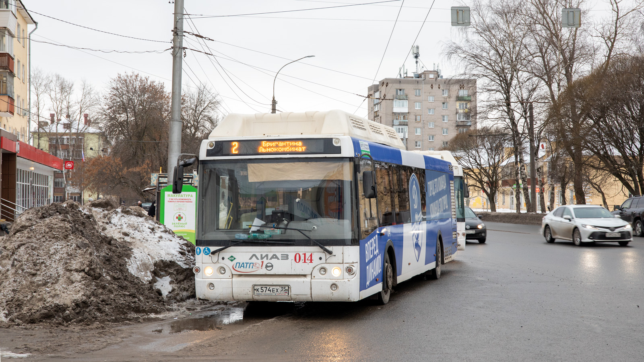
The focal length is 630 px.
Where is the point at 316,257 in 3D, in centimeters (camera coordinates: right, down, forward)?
(-7, 101, 821)

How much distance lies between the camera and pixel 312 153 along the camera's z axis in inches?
336

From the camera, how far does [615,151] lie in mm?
39000

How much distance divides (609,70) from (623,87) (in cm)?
195

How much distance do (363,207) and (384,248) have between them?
1234 mm

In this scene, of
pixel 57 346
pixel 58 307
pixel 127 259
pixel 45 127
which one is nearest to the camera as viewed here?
pixel 57 346

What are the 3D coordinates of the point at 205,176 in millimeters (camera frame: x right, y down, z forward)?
(-1612, -64, 8648)

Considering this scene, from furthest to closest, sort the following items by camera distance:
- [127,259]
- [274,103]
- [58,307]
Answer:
[274,103]
[127,259]
[58,307]

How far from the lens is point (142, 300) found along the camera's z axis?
9.07 m

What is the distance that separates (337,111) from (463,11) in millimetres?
13311

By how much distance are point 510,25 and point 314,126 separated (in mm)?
37482

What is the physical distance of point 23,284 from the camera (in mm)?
8242

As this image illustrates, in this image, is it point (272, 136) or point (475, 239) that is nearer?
point (272, 136)

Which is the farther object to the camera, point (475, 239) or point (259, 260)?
point (475, 239)

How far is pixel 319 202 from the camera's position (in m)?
8.31

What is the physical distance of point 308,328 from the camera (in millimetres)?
7832

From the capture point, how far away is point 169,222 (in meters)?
15.7

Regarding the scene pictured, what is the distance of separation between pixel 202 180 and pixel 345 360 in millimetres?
3622

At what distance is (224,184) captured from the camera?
8.58m

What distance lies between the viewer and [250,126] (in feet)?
30.5

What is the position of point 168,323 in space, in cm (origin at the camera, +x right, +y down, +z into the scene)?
(-205, 191, 838)

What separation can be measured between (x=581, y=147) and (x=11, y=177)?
2924 centimetres

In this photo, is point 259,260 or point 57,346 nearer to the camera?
point 57,346
